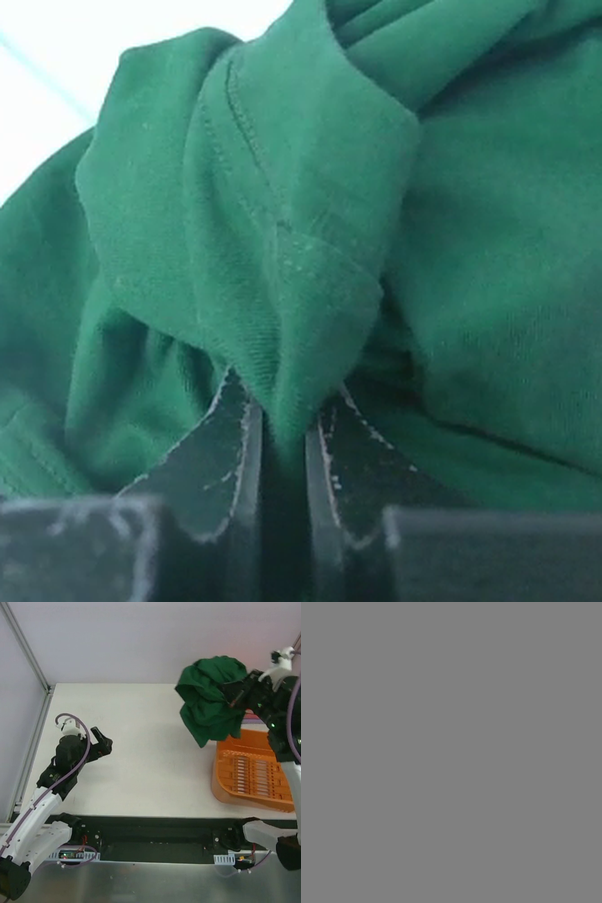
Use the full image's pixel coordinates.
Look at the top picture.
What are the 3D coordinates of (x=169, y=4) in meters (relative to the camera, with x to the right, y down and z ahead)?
(-0.146, -0.331, 0.772)

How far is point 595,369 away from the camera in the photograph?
144 mm

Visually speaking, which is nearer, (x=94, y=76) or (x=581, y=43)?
(x=581, y=43)

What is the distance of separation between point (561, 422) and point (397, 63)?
0.082 metres

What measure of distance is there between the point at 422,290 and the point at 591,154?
6.1cm

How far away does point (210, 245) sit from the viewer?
0.422 ft

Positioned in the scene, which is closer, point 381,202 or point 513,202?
point 381,202

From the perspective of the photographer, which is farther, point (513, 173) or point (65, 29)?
point (65, 29)

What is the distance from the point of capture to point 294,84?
0.437 feet

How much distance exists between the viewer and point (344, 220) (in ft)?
0.378

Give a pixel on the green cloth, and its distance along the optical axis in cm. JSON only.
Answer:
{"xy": [525, 205], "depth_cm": 15.4}

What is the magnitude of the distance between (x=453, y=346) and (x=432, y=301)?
0.010 meters

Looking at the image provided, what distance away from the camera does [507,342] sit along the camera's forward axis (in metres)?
0.139

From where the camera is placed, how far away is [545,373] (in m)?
0.141

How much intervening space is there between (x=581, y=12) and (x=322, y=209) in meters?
0.097

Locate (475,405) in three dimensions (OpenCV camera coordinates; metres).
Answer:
(0.034, 0.020, 0.139)

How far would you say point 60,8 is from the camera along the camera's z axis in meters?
0.840

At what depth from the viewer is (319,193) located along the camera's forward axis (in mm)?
117
